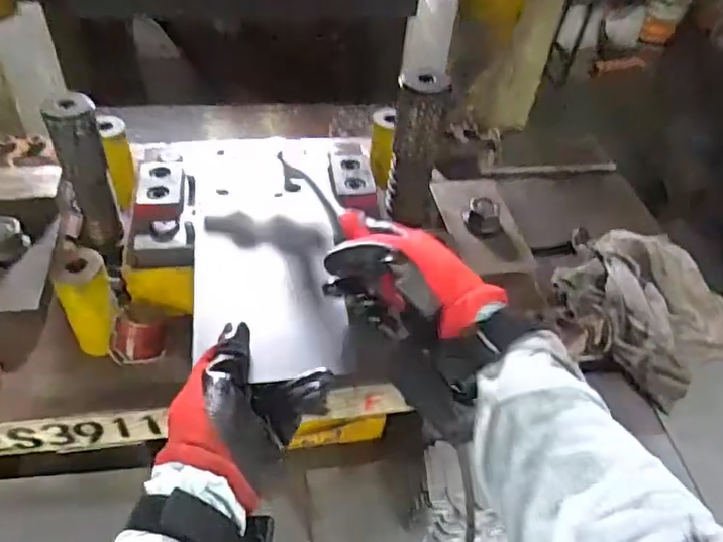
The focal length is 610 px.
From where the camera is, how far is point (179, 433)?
0.381 m

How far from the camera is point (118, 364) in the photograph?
534 millimetres

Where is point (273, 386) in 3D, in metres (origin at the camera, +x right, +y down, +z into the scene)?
(-0.064, 0.084, 0.440)

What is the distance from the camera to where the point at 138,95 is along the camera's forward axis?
2.284 m

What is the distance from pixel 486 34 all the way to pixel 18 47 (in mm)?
792

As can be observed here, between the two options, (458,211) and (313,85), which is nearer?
(458,211)

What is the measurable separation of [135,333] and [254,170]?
7.67 inches

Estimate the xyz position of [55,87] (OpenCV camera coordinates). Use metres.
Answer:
(-0.566, -0.339, 1.121)

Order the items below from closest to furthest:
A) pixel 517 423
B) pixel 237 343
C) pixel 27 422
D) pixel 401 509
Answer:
pixel 517 423 → pixel 237 343 → pixel 27 422 → pixel 401 509

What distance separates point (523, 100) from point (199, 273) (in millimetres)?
749

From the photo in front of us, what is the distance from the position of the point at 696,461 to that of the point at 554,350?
41.5cm

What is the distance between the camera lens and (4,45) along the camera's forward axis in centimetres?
101.9

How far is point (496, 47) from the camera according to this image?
990mm

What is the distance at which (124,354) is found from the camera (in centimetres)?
53.0

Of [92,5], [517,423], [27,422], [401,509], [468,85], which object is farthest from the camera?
[92,5]

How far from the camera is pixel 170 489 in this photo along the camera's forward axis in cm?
33.8

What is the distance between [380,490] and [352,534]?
0.049 metres

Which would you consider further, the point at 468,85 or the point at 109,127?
the point at 468,85

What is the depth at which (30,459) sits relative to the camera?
622mm

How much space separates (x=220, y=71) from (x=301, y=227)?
204.0cm

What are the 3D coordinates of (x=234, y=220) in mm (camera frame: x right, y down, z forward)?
(-117, -47, 560)

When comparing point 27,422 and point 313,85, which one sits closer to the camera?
point 27,422

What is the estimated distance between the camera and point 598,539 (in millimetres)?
290
